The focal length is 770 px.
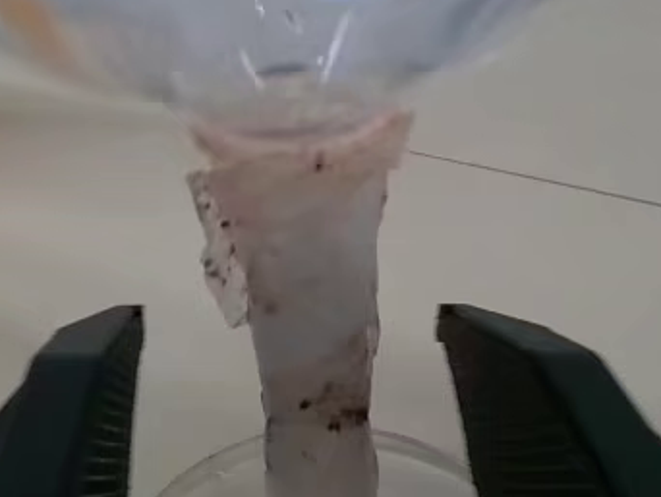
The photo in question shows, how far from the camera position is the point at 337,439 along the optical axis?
0.094 metres

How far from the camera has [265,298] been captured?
3.19 inches

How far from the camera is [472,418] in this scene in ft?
0.319

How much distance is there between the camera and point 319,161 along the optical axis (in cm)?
7.2

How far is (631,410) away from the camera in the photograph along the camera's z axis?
74 millimetres

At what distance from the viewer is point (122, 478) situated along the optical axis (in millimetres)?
83

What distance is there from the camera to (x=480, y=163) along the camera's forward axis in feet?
0.816

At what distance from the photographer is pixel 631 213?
0.224 meters

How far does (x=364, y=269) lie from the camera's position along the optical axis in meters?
0.079
